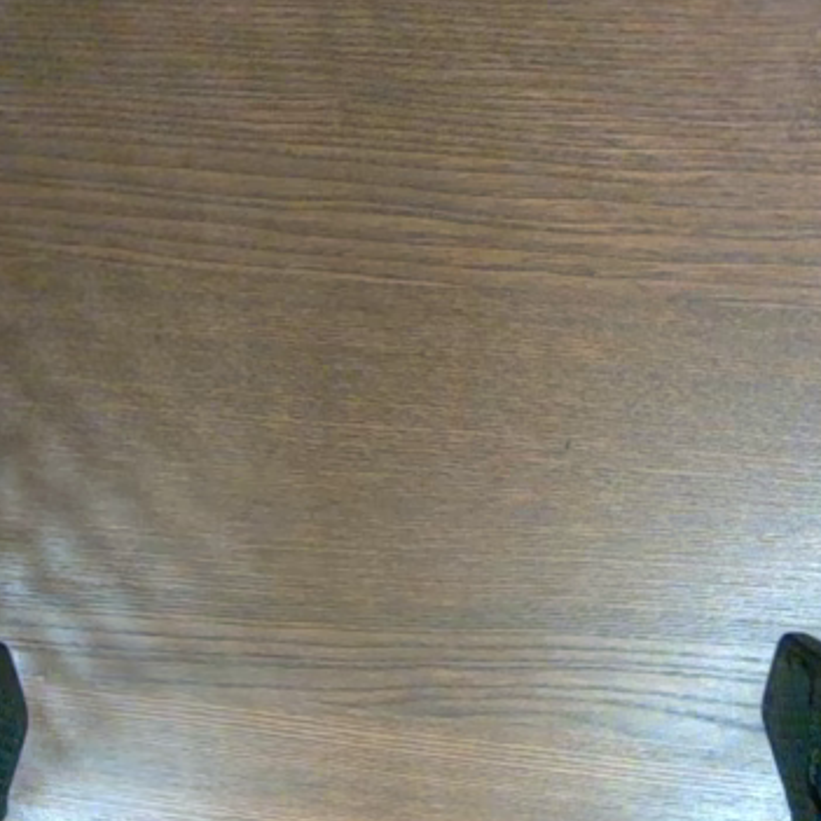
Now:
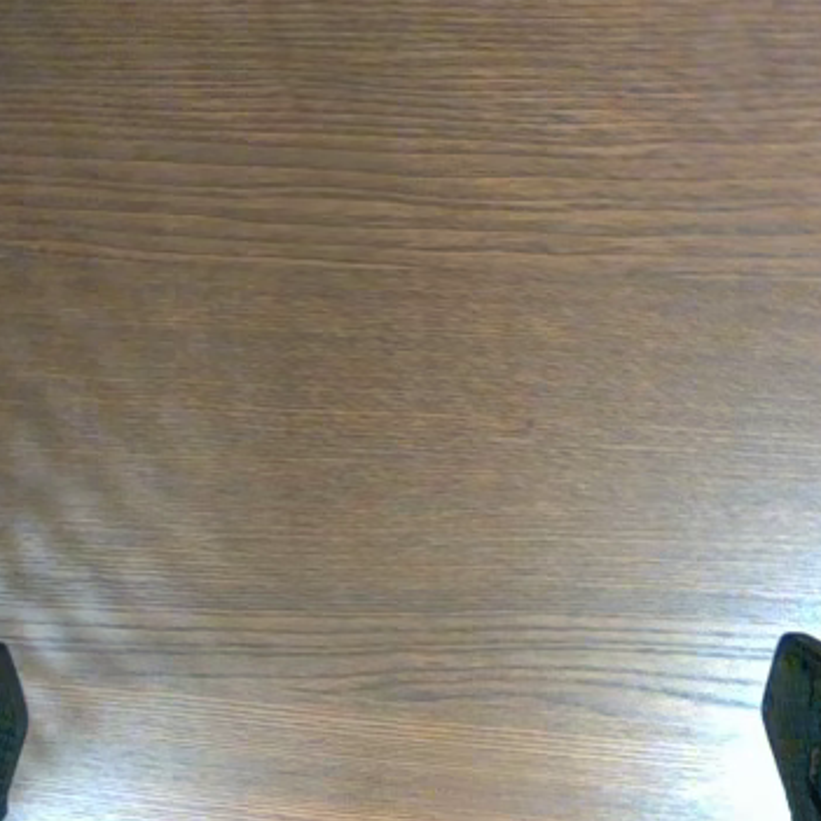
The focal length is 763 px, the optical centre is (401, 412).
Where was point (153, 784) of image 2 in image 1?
[172, 793]
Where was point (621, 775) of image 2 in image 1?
[642, 796]
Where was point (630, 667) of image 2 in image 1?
[656, 689]
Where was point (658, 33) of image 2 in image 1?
[711, 62]
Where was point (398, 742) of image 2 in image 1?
[422, 757]
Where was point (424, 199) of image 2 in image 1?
[470, 218]
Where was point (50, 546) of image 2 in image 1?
[77, 551]
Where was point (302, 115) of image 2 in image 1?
[352, 130]
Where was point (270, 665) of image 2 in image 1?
[295, 677]
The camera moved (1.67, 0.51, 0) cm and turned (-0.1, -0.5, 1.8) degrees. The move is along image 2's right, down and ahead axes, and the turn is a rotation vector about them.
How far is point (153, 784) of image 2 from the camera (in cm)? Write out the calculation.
Same point in image 1: (172, 793)
Lens distortion: small
With the camera's turn undone = (172, 793) rotated by (0.1, 0.5, -1.8) degrees = (191, 797)
Parallax in x = 191 - 153 = 38 px
Pixels from centre = 191 - 401 = -210 px
Depth = (focal length * move right - pixels from centre * move ahead) / parallax = (763 * 1.67 - (-210) * 0) / 38 = (1274.21 - 0) / 38 = 1274.21 / 38 = 33.5 cm
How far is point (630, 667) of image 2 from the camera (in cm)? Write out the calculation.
Same point in image 1: (656, 689)
Lens distortion: small
With the camera's turn undone = (656, 689) rotated by (0.1, 0.5, -1.8) degrees = (672, 680)
Parallax in x = 672 - 630 = 42 px
Pixels from centre = 672 - 401 = 271 px
Depth = (focal length * move right - pixels from centre * move ahead) / parallax = (763 * 1.67 - 271 * 0) / 42 = (1274.21 - 0) / 42 = 1274.21 / 42 = 30.3 cm
